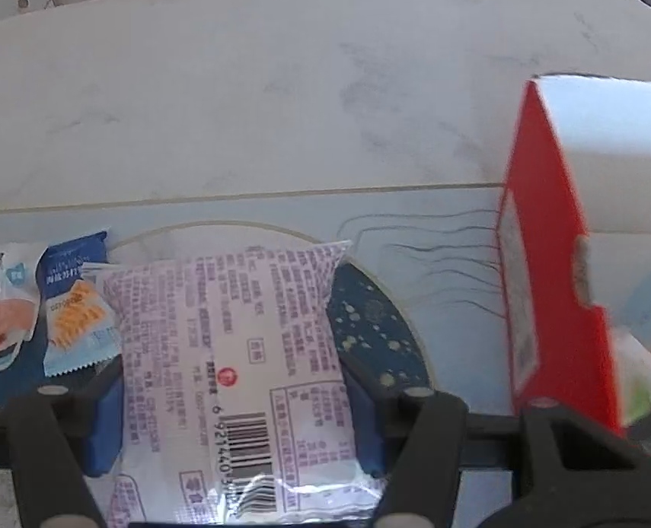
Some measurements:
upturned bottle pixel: upturned bottle not found
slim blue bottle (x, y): slim blue bottle not found
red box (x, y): (547,294)
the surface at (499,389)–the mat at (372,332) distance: 7.3 centimetres
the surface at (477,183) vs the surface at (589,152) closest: the surface at (589,152)
